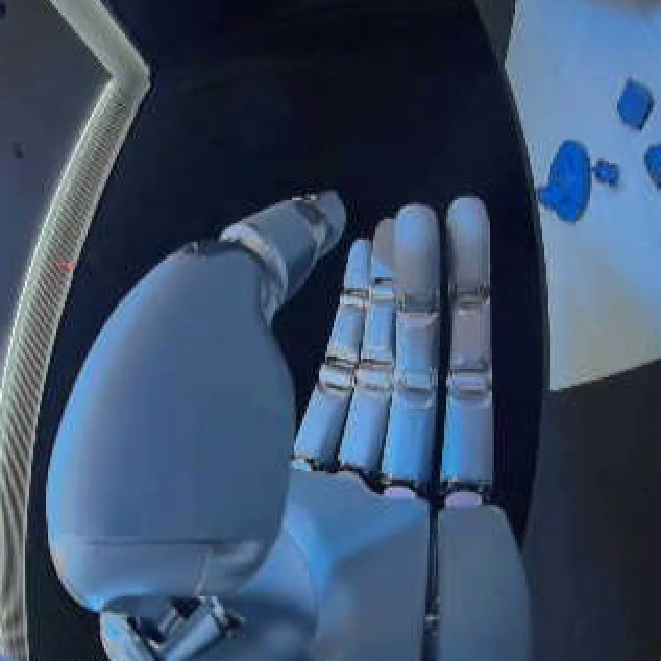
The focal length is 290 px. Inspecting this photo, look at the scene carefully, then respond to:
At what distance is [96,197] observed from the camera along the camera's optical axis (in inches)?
44.44

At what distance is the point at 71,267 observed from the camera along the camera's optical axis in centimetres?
103.8

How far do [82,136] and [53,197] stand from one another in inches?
13.42

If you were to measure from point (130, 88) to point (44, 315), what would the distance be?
127.7cm

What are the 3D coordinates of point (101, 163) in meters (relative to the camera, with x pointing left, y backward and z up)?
(1.282, -1.132, 0.760)

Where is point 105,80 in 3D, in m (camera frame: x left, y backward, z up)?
(1.344, -1.083, 1.248)

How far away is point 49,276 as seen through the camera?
0.94 meters

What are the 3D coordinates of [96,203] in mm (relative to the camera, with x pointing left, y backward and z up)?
(1272, -1134, 557)

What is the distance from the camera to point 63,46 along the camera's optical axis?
2.552ft

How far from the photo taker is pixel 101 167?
1.14m

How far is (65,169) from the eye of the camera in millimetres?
976

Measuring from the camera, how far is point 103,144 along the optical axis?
113.2 cm

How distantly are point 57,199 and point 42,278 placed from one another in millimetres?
358

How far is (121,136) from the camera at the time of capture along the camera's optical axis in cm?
121.9

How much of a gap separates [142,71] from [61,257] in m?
1.18

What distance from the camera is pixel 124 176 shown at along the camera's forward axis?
1.10 m
